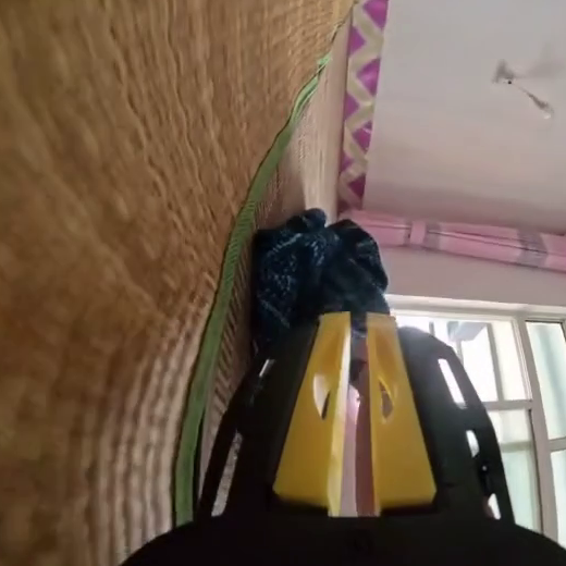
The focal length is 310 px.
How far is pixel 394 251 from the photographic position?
6.970ft

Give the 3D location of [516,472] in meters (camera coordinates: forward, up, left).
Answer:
(1.313, -1.221, -1.426)

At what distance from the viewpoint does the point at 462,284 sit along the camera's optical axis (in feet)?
6.294

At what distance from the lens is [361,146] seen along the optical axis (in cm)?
191.8

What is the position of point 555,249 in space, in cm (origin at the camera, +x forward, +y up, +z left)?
(178.9, 32.8, -213.1)

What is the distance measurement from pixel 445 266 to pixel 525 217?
0.865m

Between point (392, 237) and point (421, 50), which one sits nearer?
point (421, 50)

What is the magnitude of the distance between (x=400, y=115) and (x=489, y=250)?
1.184 metres

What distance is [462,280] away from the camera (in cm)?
193.4

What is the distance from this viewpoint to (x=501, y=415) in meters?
1.526

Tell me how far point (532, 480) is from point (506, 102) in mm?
2462

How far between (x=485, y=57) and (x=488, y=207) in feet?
3.814

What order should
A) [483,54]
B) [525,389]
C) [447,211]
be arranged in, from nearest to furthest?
[483,54] < [525,389] < [447,211]

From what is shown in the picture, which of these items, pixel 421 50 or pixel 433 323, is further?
pixel 433 323

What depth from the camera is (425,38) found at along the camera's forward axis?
4.121 ft

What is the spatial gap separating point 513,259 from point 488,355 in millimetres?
791

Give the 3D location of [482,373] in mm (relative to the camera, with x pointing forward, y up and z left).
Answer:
(1767, -632, -1377)

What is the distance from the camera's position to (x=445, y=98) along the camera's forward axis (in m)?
1.490

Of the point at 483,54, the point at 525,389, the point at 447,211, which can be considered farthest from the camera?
the point at 447,211

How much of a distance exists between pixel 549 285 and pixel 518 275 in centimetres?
30.3

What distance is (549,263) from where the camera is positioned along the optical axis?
1830mm

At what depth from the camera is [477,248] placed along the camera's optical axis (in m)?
1.956

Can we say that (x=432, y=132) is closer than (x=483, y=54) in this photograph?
No
